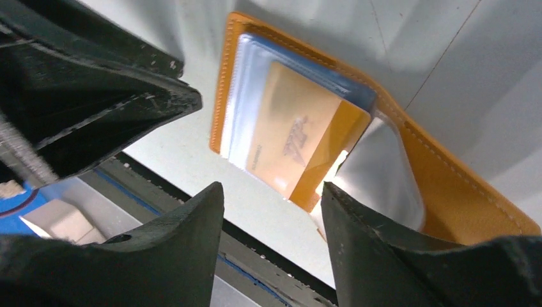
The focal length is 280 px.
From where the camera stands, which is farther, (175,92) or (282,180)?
(282,180)

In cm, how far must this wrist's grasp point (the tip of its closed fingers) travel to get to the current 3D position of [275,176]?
2.8

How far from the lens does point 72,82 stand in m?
0.11

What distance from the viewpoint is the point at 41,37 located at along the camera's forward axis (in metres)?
0.09

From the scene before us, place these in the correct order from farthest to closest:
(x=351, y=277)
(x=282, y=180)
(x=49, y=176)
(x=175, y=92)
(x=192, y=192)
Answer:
(x=192, y=192), (x=282, y=180), (x=175, y=92), (x=49, y=176), (x=351, y=277)

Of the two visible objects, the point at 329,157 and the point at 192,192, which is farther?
the point at 192,192

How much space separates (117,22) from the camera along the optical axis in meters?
0.18

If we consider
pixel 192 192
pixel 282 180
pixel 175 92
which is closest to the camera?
pixel 175 92

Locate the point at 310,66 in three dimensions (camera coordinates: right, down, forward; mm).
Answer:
(17, -41, 129)

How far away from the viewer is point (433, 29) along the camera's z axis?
103 millimetres

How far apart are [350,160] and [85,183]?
413 mm

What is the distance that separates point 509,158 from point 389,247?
95 millimetres

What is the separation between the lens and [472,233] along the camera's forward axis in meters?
0.13

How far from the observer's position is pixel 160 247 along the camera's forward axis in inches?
2.56

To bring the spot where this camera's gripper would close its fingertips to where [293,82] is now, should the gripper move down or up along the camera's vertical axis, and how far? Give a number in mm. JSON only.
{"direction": "up", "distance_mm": 52}

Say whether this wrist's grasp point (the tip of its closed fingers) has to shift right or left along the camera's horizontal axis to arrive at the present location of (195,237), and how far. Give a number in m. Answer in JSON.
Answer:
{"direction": "left", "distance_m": 0.026}

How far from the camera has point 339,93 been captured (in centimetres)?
12.5

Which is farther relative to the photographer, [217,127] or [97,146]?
[217,127]

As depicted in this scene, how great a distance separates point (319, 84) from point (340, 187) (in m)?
0.06

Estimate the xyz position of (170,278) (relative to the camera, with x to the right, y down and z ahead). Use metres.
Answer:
(-0.027, 0.032, 0.071)

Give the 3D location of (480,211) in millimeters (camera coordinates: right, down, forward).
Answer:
(97, 26, 127)

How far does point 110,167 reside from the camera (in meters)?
0.33

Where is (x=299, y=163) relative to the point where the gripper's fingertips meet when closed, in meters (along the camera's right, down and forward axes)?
(0.016, -0.012, 0.010)

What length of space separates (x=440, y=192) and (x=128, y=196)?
340 millimetres

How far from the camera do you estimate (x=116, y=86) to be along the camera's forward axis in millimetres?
123
